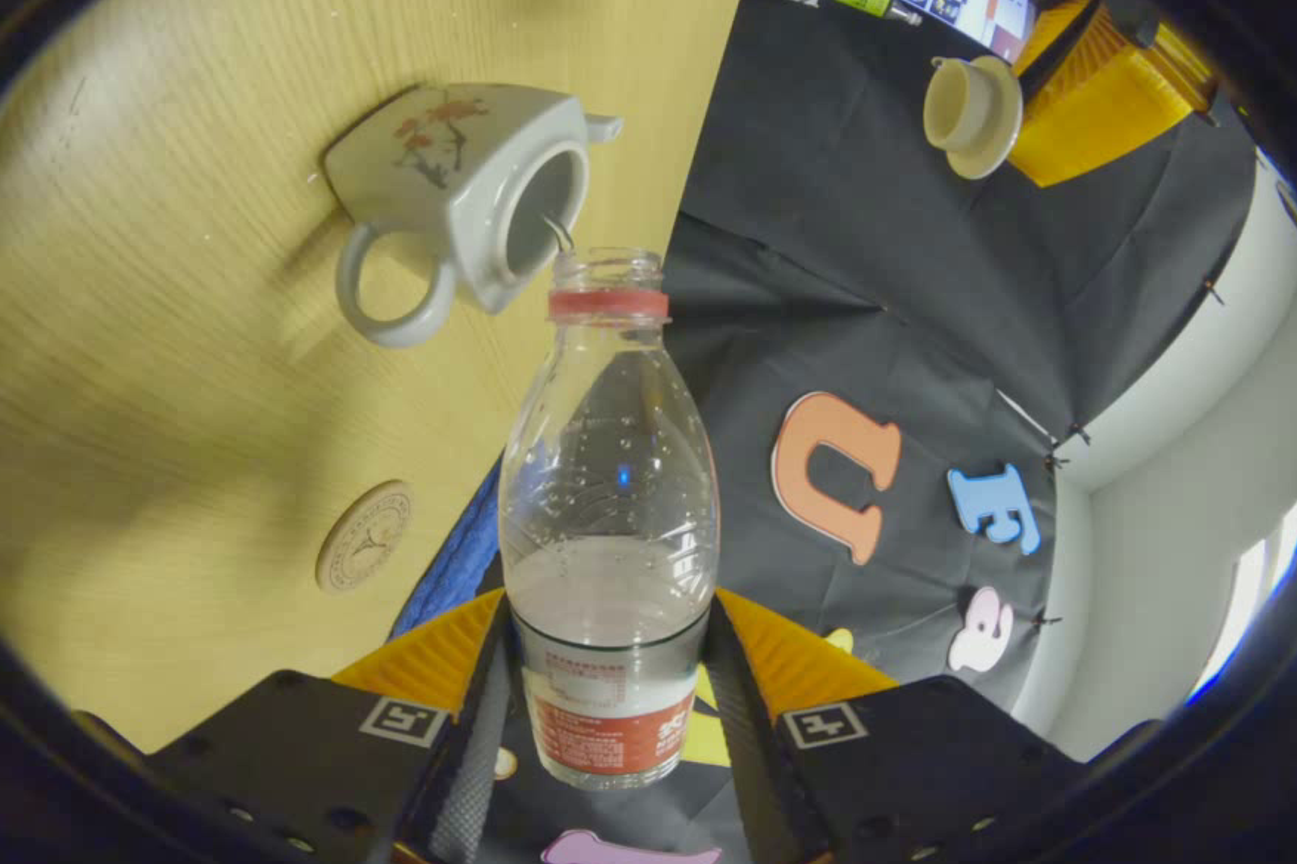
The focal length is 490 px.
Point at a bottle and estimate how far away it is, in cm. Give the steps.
Pixel: (605, 491)
Opposite edges: (499, 519), (718, 519)
Apparent span = 718 − 499 = 219 px
Actual span ≈ 5.2 cm
Depth = focal length × actual span ÷ apparent span = 490 × 5.2 ÷ 219 = 11.6 cm
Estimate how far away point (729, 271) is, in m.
0.746
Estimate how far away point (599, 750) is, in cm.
11.1
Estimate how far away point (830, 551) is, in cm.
66.5
